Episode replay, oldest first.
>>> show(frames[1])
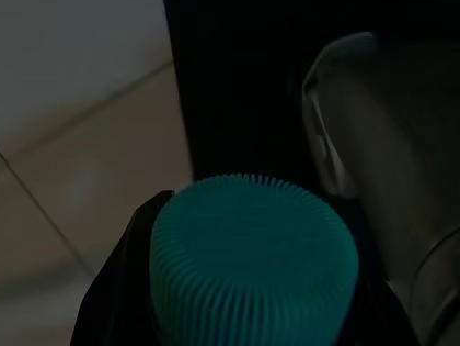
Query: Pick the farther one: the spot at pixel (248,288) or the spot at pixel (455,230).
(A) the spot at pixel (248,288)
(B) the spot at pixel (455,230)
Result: (B)
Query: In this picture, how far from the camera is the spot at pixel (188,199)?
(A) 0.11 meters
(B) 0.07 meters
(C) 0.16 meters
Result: (B)
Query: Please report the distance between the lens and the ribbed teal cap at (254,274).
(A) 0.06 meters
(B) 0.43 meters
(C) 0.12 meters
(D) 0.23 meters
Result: (A)
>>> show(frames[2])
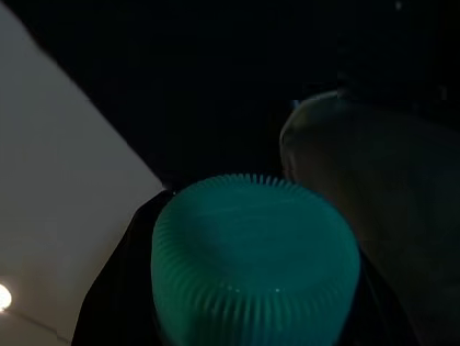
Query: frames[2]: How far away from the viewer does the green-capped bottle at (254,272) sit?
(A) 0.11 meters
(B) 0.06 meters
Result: (B)
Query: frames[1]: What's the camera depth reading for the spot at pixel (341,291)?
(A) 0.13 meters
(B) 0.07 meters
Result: (B)
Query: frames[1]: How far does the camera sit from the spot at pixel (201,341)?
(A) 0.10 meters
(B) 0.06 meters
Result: (B)
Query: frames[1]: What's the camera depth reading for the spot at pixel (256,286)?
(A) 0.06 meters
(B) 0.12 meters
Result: (A)
